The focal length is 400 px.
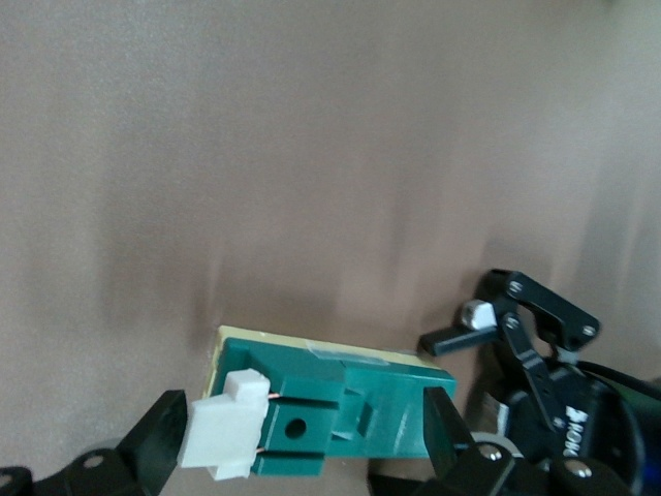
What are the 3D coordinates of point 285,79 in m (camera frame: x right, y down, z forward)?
(-0.021, -0.076, 0.179)

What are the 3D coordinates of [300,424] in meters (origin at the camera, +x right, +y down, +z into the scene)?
(-0.013, 0.068, 0.154)

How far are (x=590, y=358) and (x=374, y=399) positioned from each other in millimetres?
195

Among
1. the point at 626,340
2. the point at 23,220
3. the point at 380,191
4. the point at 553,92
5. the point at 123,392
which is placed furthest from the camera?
the point at 626,340

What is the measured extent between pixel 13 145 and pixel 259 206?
9.4 centimetres

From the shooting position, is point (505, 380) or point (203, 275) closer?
point (203, 275)

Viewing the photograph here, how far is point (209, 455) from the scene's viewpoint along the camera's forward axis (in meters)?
0.142

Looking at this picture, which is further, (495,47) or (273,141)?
(495,47)

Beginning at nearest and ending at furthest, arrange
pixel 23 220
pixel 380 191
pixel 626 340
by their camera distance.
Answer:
pixel 23 220, pixel 380 191, pixel 626 340

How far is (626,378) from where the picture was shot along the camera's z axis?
0.185 metres

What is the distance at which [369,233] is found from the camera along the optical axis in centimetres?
20.5

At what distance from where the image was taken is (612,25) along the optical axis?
243 millimetres

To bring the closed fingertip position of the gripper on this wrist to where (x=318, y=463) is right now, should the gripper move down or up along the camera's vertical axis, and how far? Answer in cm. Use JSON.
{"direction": "down", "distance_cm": 2.4}

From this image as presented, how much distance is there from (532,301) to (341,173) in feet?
0.400

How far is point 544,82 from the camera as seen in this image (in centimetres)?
23.1

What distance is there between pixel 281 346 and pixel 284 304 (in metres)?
0.024

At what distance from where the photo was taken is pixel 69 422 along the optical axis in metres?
0.168

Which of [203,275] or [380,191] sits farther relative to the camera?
[380,191]

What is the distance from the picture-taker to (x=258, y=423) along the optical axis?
147 mm

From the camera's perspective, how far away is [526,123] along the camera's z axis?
23.1cm

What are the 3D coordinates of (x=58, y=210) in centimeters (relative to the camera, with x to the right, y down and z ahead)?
(-10.7, -1.5, 15.5)

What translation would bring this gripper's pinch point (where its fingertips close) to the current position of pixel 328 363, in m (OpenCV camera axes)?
(0.009, -0.011, 0.010)

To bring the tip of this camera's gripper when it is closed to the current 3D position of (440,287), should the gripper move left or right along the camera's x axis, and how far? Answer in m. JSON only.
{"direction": "right", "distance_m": 0.072}

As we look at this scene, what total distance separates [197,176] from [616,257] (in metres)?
0.279

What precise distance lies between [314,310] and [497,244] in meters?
0.117

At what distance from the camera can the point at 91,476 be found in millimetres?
97

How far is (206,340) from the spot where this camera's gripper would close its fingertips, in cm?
5.4
